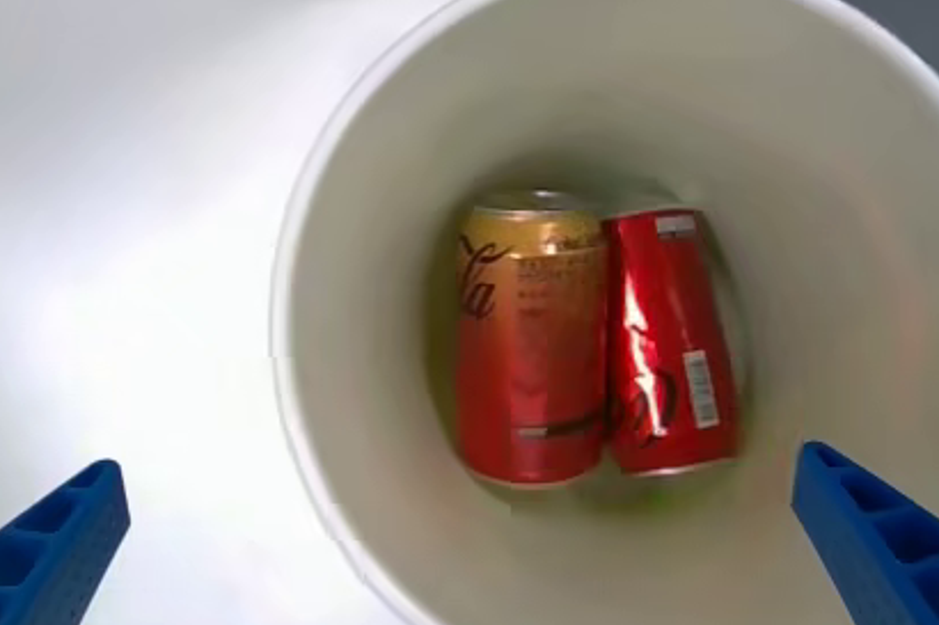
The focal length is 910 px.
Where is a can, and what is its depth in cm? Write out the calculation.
Position in the image: (532, 289)
Edge pixels: (531, 191), (531, 486)
Size in pixels = 486 - 191 = 295 px
Physical size ≈ 12.3 cm
Distance from the camera = focal length * physical size / size in pixels = 910 * 12.3 / 295 = 37.9 cm
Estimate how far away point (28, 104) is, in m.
0.53
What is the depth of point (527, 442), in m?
0.37
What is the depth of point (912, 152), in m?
0.27
